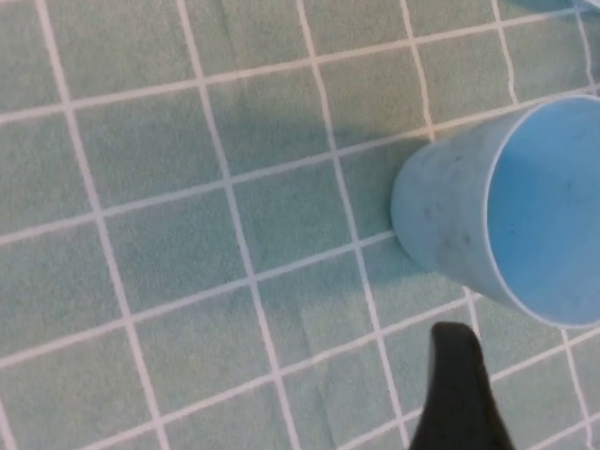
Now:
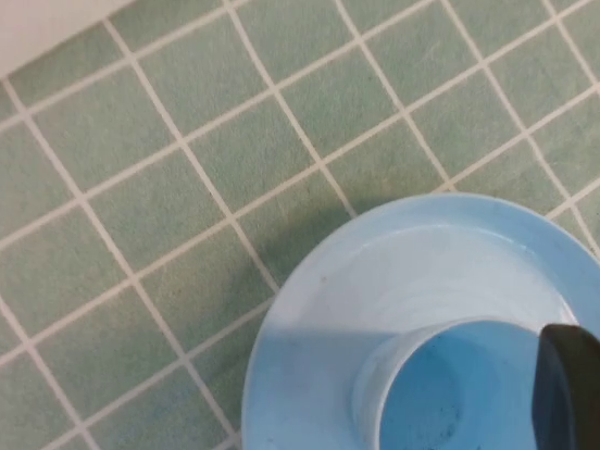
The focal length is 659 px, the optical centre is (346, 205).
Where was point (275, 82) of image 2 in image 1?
out of view
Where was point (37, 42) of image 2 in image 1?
out of view
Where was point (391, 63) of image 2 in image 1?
out of view
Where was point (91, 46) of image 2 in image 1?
out of view
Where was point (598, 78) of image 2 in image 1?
out of view
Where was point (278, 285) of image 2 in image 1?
out of view
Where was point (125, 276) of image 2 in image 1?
out of view
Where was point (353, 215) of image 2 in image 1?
out of view
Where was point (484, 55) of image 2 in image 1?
out of view
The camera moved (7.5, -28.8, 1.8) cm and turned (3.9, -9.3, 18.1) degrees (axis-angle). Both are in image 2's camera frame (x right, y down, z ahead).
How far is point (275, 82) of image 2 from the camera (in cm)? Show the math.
Match in image 1: out of view, so can't triangulate
Estimated depth: about 30.6 cm
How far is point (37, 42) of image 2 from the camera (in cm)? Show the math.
Match in image 1: out of view, so can't triangulate
Estimated depth: about 28.6 cm
